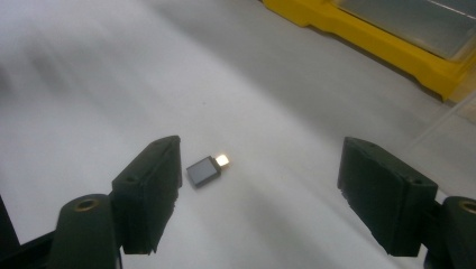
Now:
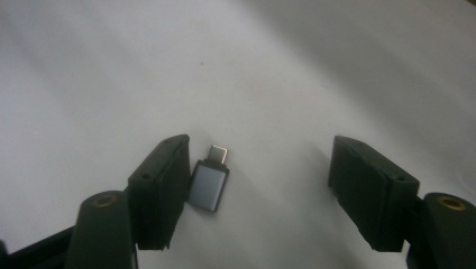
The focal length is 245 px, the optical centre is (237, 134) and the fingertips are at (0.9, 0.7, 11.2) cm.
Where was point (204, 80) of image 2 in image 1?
[205, 114]
